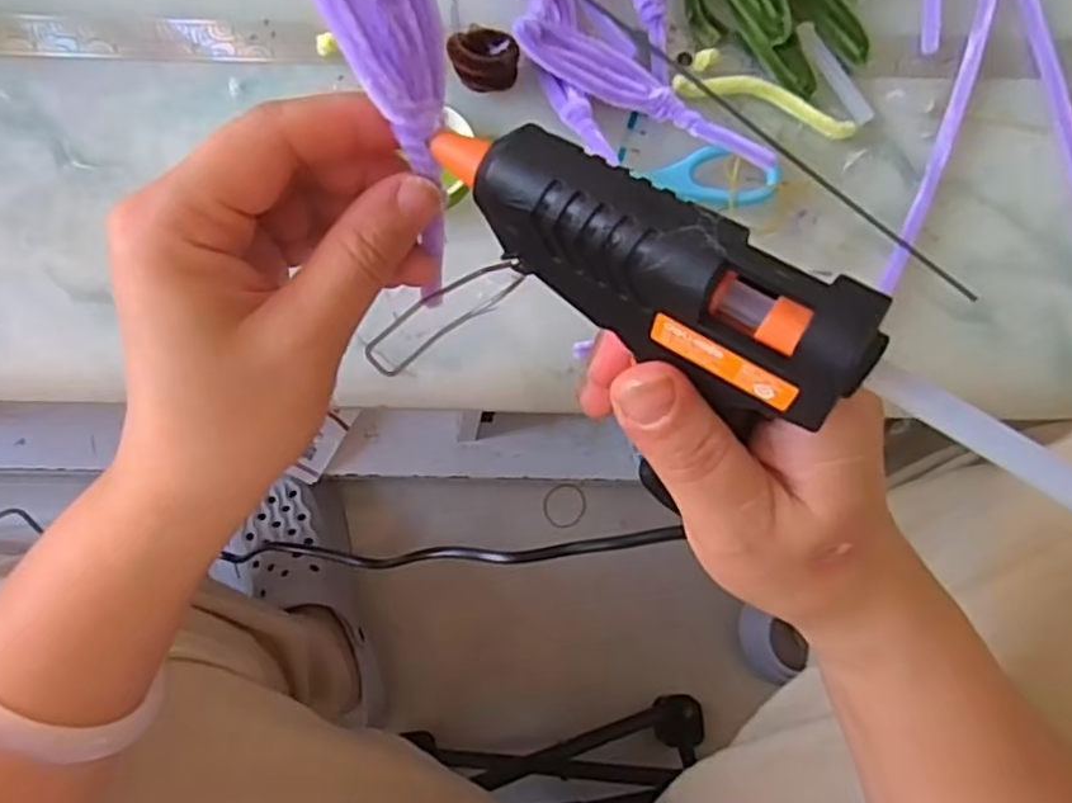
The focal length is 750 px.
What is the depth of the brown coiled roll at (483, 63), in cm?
34.6
